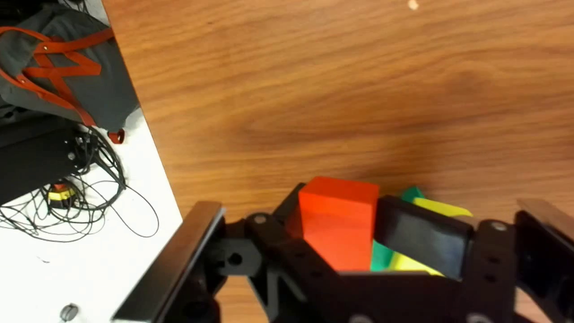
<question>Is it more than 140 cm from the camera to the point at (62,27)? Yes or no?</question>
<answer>No</answer>
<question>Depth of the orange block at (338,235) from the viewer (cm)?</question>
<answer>14.3 cm from the camera.</answer>
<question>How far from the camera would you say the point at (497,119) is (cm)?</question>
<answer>Depth: 18.6 cm.</answer>
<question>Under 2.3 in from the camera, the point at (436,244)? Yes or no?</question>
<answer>No</answer>
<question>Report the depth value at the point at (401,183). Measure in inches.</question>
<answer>Somewhere near 8.5 in.</answer>
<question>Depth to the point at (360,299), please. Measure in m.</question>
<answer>Estimated at 0.076 m.</answer>
